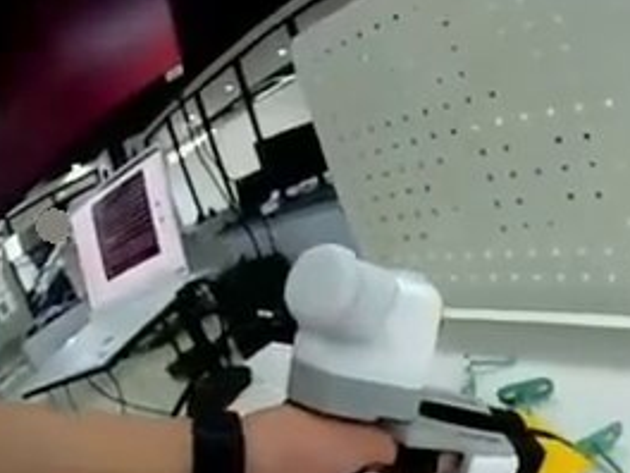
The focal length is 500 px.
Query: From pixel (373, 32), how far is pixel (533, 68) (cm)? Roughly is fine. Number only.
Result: 18
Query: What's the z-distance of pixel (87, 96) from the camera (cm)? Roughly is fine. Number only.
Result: 76
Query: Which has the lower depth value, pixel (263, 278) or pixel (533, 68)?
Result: pixel (533, 68)
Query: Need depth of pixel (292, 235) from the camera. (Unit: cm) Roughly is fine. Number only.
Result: 272
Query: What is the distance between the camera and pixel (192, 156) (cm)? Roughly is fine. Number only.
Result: 603
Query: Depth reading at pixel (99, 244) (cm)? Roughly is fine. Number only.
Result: 97
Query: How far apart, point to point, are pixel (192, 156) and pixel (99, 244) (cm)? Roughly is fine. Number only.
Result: 526
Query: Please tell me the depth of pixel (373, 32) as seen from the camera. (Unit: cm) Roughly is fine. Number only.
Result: 49
